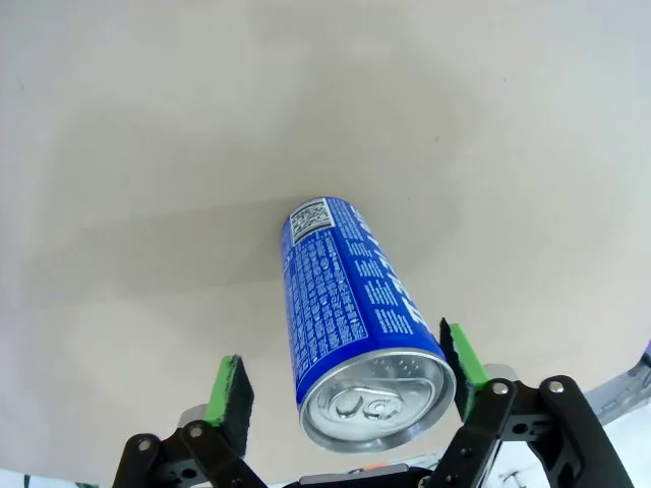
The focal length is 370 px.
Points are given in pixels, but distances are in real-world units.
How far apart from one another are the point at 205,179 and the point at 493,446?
0.181 metres

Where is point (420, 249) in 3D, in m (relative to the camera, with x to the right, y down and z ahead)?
(0.061, 0.000, 0.233)

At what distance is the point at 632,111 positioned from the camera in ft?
0.674

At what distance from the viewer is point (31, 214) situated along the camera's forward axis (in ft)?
0.592

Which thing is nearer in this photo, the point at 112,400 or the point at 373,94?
the point at 373,94

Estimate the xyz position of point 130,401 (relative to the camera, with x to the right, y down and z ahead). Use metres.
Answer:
(-0.164, 0.127, 0.262)

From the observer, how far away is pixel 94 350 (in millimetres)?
234

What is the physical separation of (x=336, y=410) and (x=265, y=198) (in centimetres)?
12.8

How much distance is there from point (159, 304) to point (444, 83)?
0.221 m

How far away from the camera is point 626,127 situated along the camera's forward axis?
21.2cm

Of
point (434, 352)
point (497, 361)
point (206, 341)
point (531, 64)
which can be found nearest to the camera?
point (434, 352)

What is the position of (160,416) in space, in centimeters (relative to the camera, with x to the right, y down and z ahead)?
(-14.3, 14.3, 27.5)

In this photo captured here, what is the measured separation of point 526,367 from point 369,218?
9.54 inches

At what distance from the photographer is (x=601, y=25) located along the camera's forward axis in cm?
17.2

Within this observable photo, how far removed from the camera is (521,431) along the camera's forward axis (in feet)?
0.309

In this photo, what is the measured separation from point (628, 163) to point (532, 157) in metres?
0.114

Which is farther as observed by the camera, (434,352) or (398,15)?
(398,15)

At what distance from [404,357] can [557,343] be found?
298mm

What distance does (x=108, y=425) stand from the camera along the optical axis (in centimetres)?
27.5

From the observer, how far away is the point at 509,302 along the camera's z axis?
10.63 inches

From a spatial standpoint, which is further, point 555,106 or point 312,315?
point 555,106

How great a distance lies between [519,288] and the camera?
265 millimetres

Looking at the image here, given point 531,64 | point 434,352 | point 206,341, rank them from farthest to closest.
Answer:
point 206,341 → point 531,64 → point 434,352
